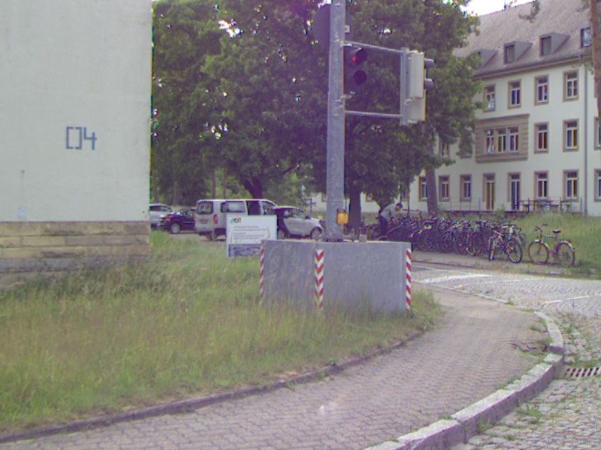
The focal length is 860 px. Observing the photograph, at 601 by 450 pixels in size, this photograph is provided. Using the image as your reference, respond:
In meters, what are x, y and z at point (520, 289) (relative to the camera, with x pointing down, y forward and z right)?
(1.13, 15.66, 4.06)

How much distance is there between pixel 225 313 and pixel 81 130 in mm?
11439

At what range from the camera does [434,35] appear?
110ft

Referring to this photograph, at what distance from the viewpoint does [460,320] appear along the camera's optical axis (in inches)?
426

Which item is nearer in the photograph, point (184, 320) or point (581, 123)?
point (184, 320)

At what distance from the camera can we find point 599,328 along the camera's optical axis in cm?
1103

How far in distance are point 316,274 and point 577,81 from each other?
54.5 m

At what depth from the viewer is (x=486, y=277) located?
57.0 ft

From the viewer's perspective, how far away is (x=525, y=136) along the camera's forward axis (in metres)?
64.7

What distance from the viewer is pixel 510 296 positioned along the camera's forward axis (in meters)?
14.6

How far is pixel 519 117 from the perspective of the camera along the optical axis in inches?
2557

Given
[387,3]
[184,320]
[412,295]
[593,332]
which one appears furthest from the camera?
[387,3]

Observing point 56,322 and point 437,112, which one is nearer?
point 56,322

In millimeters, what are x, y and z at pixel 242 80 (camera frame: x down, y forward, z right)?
(-5097, 31043, -2063)

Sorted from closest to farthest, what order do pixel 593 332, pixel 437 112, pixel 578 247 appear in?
pixel 593 332
pixel 578 247
pixel 437 112

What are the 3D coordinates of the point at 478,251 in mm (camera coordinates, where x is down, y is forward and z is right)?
(745, 25368, 5312)

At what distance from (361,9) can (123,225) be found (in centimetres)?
1401

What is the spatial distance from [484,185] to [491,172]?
2191mm

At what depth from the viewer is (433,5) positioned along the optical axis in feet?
109

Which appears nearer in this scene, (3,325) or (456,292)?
(3,325)

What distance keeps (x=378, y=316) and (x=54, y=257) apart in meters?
10.4

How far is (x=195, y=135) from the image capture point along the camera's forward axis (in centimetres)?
5374

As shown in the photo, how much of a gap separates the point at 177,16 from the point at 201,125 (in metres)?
7.32
